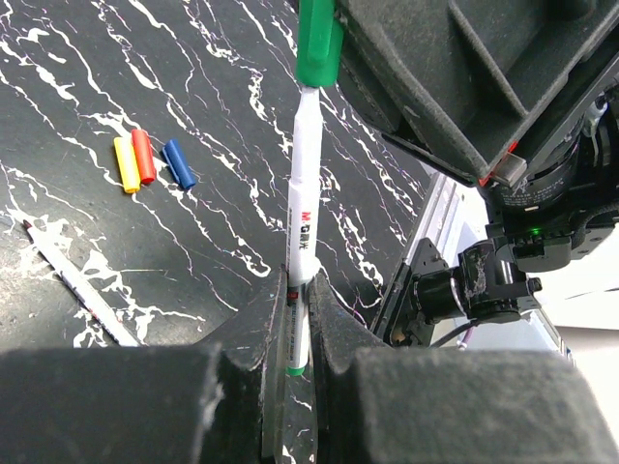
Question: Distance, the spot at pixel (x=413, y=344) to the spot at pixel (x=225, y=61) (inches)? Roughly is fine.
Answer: 15 in

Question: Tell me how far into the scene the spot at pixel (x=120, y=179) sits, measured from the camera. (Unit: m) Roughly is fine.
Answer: 0.29 m, roughly.

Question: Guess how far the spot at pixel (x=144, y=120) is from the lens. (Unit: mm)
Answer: 316 mm from the camera.

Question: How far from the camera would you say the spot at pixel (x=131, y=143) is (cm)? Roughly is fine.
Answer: Around 29 cm.

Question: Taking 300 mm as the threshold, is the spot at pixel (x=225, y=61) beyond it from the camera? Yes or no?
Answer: yes

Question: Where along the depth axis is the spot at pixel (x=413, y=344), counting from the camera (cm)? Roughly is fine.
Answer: Somewhere near 44 cm.

